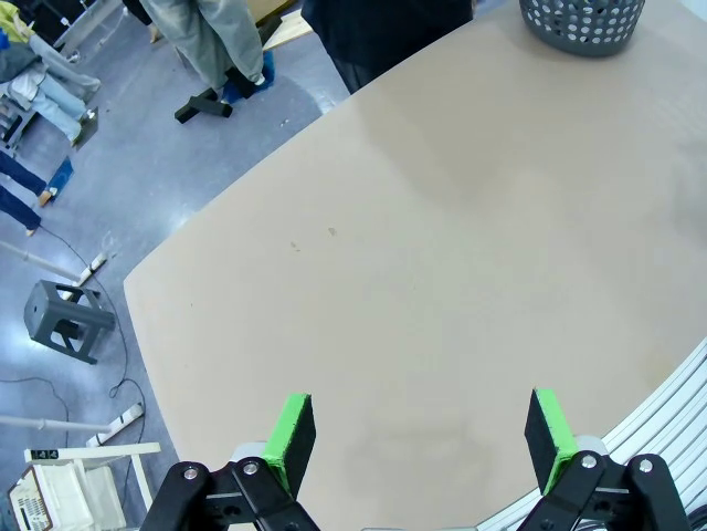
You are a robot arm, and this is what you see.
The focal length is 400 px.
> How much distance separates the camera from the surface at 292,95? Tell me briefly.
Relative to the camera, the surface at 292,95 sits at a depth of 185.9 centimetres.
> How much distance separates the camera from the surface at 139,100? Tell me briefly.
Relative to the camera, the surface at 139,100 sits at a depth of 240.6 centimetres.
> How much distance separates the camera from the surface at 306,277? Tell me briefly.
Relative to the camera, the surface at 306,277 sits at a depth of 52.7 centimetres.
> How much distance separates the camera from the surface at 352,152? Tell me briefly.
Relative to the camera, the surface at 352,152 sits at a depth of 56.0 centimetres.
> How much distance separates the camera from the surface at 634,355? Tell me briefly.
Relative to the camera, the surface at 634,355 sits at a depth of 36.3 centimetres.
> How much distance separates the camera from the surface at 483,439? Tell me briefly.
Relative to the camera, the surface at 483,439 sits at a depth of 39.7 centimetres.
